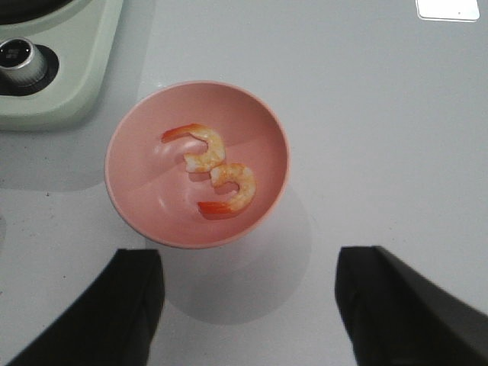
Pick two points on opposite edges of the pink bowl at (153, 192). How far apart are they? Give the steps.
True size ~ 13.2 cm
Opposite edges: (105, 165), (288, 165)
Size in pixels = 288 - 105 = 183 px
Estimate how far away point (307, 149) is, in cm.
34.2
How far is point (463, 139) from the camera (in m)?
0.345
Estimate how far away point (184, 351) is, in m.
0.278
